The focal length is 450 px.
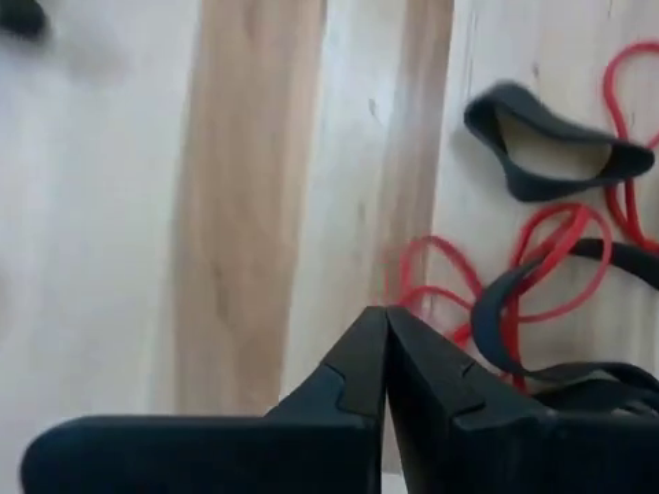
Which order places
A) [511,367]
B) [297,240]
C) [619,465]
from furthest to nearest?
[297,240] → [511,367] → [619,465]

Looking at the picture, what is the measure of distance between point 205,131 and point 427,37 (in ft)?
0.27

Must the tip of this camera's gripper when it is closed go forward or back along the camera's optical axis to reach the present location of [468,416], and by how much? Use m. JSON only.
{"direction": "back", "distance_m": 0.052}

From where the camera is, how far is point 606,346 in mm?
143

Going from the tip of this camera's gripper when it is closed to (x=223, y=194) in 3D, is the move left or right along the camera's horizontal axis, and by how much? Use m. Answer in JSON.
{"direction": "left", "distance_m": 0.050}

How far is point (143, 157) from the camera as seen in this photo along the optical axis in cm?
15.3

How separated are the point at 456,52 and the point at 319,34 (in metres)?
0.05

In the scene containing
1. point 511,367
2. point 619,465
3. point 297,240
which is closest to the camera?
point 619,465

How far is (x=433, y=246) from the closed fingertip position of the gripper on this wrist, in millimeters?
48

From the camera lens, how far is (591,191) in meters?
0.15

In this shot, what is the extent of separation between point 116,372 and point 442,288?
0.11m

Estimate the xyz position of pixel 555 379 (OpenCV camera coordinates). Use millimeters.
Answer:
(68, 40, 130)

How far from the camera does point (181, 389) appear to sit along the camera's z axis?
14.9 centimetres

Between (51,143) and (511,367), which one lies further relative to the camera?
(51,143)

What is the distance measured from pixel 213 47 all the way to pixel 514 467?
0.15 m

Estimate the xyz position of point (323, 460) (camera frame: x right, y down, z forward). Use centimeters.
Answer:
(0.0, 1.7, 3.5)

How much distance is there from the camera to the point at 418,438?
74 millimetres

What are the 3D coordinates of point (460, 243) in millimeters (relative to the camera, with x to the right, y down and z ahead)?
(44, -1, 148)

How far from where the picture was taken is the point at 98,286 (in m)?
0.15

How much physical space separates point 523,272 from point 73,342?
0.15 meters

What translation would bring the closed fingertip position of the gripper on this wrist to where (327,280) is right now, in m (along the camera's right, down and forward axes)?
(-0.015, -0.009, 0.040)

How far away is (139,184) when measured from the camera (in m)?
0.15

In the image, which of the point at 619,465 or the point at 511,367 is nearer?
the point at 619,465

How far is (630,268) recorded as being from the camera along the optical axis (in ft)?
0.46

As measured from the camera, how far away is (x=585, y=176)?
0.15m

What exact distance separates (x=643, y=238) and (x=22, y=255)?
20.8cm

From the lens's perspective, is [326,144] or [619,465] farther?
[326,144]
